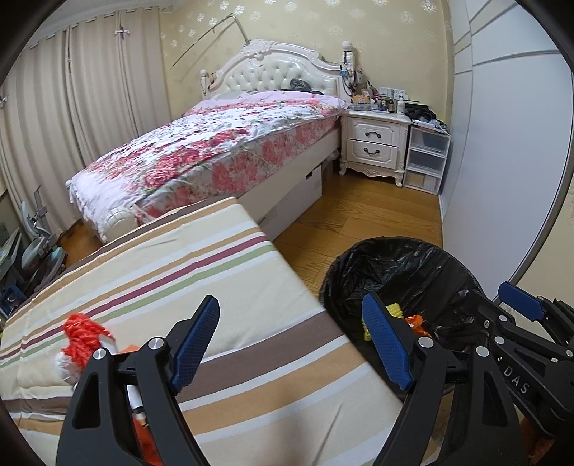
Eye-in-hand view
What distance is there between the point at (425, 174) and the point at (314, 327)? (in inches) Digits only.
69.6
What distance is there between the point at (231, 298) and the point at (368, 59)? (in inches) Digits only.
85.1
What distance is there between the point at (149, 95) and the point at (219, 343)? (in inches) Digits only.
129.1
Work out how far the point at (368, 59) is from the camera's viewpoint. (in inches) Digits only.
53.5
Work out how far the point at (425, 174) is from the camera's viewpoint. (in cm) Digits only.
146.1
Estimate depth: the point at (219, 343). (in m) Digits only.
0.176
